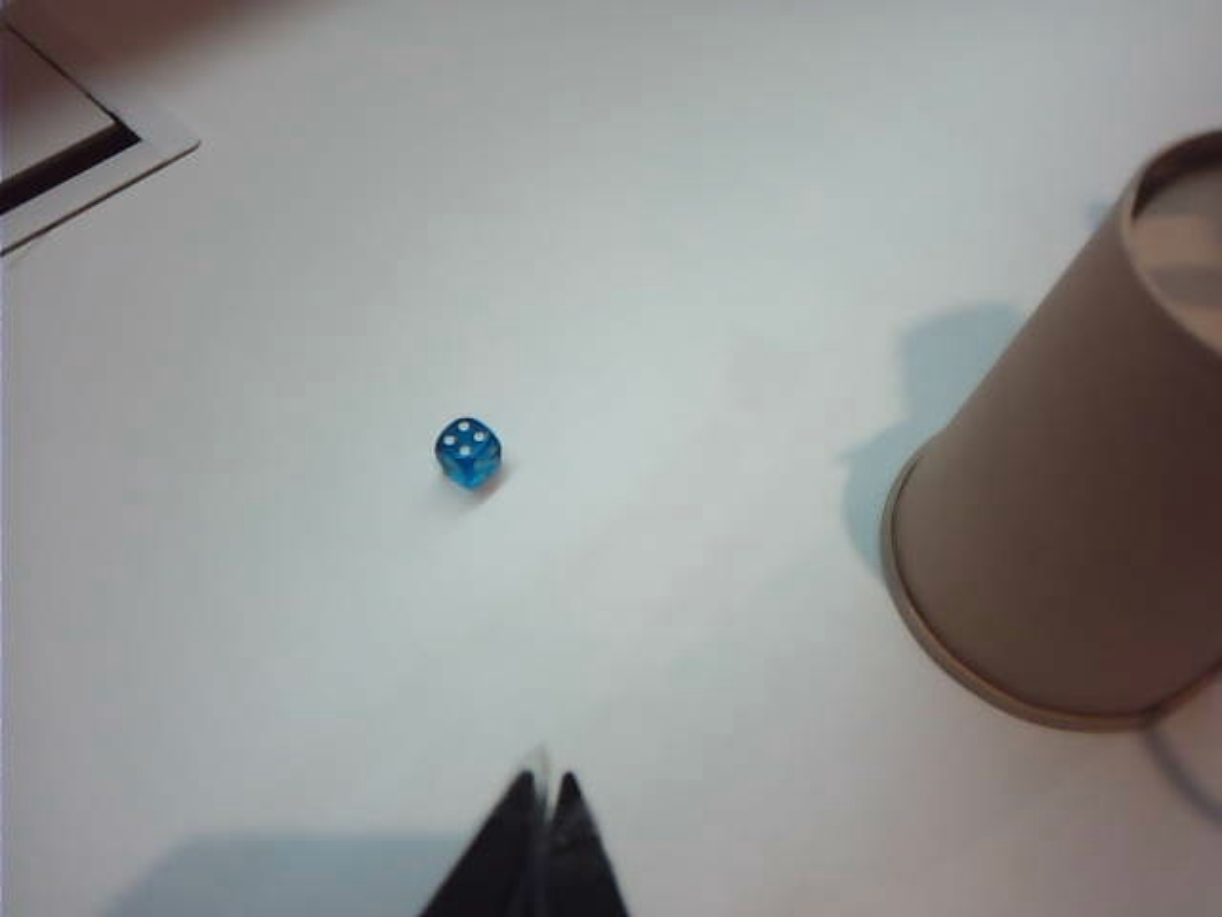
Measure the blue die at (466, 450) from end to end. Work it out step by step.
Physical size ≈ 1.5 cm
Edges: (445, 429), (491, 475)
Apparent size = sqrt((491 - 445)^2 + (475 - 429)^2) = 65 px
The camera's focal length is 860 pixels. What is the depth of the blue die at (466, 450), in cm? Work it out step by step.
Distance from the camera = focal length * physical size / apparent size = 860 * 1.5 / 65 = 19.8 cm
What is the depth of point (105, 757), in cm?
17.4
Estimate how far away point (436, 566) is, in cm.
19.6
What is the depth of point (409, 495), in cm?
20.6
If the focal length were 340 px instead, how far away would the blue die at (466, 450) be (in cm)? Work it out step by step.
Distance from the camera = focal length * physical size / apparent size = 340 * 1.5 / 65 = 7.8 cm
